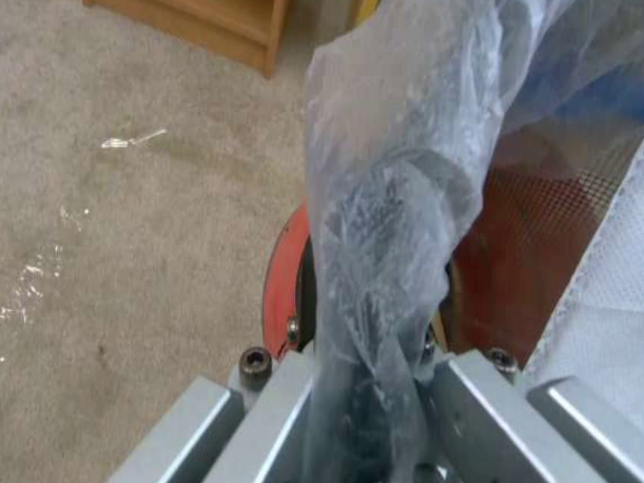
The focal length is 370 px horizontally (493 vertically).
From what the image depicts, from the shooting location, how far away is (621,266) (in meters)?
0.124

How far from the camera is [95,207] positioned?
538mm

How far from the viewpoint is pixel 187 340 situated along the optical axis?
491mm

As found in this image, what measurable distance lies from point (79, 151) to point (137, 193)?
0.353 ft

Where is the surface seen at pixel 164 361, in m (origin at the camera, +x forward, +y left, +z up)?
(0.470, 0.204, -0.116)

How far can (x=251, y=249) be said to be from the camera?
22.93 inches

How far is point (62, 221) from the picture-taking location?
1.683 feet

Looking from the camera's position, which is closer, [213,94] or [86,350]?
[86,350]

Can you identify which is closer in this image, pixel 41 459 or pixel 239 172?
pixel 41 459

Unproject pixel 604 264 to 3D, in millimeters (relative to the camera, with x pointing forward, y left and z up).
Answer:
(125, -95, -6)

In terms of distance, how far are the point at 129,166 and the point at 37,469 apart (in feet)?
1.120

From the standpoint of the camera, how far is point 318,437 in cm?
8.4

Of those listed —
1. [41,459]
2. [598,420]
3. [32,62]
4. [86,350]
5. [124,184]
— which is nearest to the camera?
[598,420]

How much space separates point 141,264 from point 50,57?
37.4 centimetres

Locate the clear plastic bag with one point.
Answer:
(391, 229)

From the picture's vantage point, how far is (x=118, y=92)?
65.2 centimetres

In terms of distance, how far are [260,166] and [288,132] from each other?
0.307 feet

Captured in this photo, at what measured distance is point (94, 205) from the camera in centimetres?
53.9
